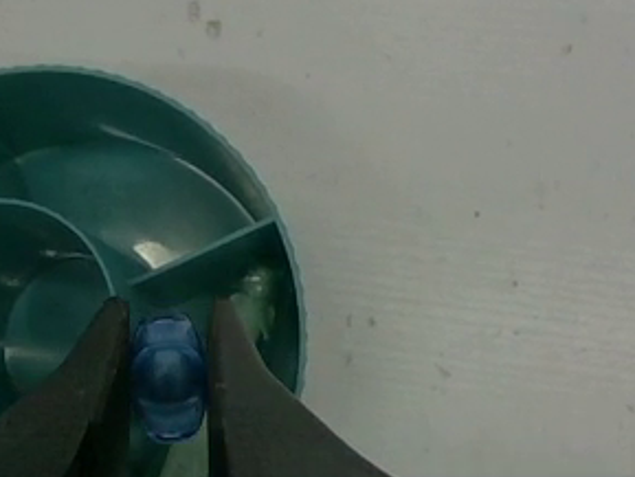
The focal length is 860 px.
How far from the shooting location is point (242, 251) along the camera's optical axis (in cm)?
22.9

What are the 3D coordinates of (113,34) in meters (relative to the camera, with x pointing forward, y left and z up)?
(0.332, 0.081, 0.081)

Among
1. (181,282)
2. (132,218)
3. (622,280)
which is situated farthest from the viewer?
(622,280)

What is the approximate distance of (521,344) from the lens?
312 mm

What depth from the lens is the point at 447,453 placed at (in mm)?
305

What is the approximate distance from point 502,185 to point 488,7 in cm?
7.0

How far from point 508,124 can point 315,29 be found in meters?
0.08

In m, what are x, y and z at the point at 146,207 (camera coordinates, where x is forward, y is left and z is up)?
(0.291, 0.059, 0.011)

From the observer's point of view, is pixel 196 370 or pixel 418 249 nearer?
pixel 196 370

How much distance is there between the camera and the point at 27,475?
0.251ft

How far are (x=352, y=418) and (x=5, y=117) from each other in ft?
0.51

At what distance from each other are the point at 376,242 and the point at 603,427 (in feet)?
0.33

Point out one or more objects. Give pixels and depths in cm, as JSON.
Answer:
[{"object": "blue clip", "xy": [161, 368], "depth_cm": 13.2}]

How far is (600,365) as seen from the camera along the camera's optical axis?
31.1 centimetres

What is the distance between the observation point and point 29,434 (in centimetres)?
8.9

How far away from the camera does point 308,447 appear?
88 millimetres

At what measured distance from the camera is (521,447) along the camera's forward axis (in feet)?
1.00

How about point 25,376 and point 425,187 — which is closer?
point 25,376
